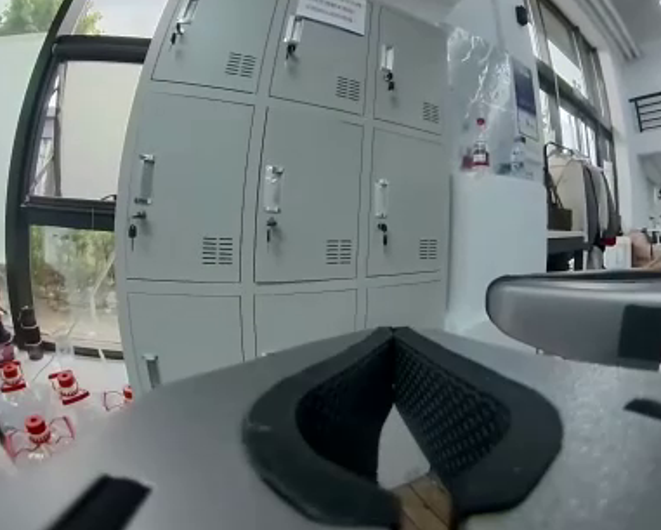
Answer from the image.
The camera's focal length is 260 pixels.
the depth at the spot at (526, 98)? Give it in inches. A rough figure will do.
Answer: 55
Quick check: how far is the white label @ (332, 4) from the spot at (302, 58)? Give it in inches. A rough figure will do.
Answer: 9
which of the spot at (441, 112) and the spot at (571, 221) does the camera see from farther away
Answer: spot at (571, 221)
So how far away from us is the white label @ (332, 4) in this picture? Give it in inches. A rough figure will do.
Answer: 21
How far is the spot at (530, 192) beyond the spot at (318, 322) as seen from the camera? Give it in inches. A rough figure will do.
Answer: 5
